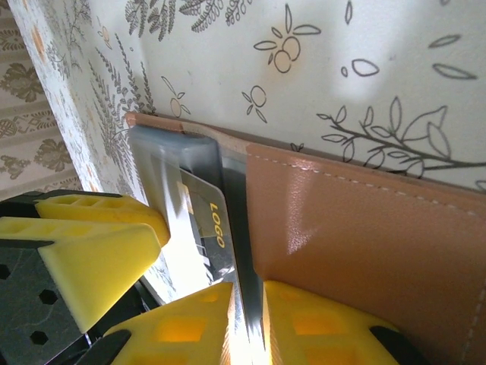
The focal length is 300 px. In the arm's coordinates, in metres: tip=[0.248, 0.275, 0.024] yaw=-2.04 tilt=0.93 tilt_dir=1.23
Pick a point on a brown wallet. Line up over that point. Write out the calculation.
Brown wallet: at (364, 251)
Spot straight below the gripper: (282, 273)
Gap right in the image: about 0.027 m
Gap up in the image: about 0.034 m
Image right, in the arm's axes = (cos(yaw), sin(yaw)) = (cos(-2.04), sin(-2.04)) = (-0.452, -0.892)
Image up, in the arm's axes = (-sin(yaw), cos(yaw)) = (0.892, -0.452)
Move = gap right * image right + gap up * image up = 0.027 * (-0.452, -0.892) + 0.034 * (0.892, -0.452) = (0.018, -0.039) m
Target = tip + move = (0.248, 0.275) + (0.018, -0.039) = (0.266, 0.236) m
Length of the move = sqrt(0.018^2 + (-0.039)^2) = 0.043 m
Already lined up (within 0.02 m)? 0.043 >= 0.02, so no
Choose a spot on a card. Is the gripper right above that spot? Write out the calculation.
Card: at (205, 221)
Spot straight below the gripper: (282, 273)
Gap right in the image: about -0.025 m
Gap up in the image: about 0.014 m
Image right, in the arm's axes = (cos(yaw), sin(yaw)) = (cos(-2.04), sin(-2.04)) = (-0.452, -0.892)
Image up, in the arm's axes = (-sin(yaw), cos(yaw)) = (0.892, -0.452)
Move = gap right * image right + gap up * image up = -0.025 * (-0.452, -0.892) + 0.014 * (0.892, -0.452) = (0.024, 0.016) m
Target = tip + move = (0.248, 0.275) + (0.024, 0.016) = (0.272, 0.291) m
Length of the move = sqrt(0.024^2 + 0.016^2) = 0.029 m
Lined up (within 0.02 m)? 0.029 >= 0.02, so no
